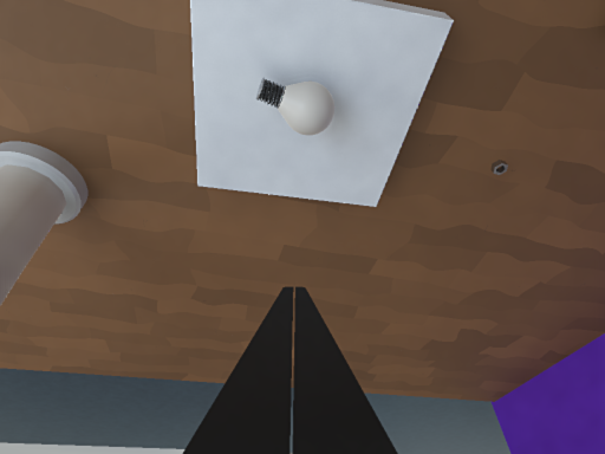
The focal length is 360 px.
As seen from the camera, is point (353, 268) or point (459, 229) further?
point (353, 268)

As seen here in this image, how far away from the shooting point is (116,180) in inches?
14.21

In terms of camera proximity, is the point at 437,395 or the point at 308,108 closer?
the point at 308,108

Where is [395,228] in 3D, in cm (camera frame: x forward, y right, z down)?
(42.0, 11.0, 0.2)

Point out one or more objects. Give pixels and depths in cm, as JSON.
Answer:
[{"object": "box", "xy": [327, 50], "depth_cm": 25.8}, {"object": "nut", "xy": [496, 166], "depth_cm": 35.2}, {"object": "bulb", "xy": [300, 104], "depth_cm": 25.0}]

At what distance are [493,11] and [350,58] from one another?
11.2 cm

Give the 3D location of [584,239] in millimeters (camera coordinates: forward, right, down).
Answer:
(441, 350, 15)

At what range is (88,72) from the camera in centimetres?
28.7

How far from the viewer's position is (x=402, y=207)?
1.301ft

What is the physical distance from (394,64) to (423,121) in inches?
2.98

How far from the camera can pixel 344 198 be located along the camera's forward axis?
1.165ft

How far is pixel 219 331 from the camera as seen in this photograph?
57.3 centimetres

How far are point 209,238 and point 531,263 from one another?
0.42 m

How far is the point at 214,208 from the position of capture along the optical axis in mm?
391

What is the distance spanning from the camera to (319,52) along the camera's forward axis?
25.9 cm

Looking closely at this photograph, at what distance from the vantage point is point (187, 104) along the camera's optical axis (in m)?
0.31

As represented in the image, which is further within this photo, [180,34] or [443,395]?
[443,395]

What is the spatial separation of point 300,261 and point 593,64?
343 mm
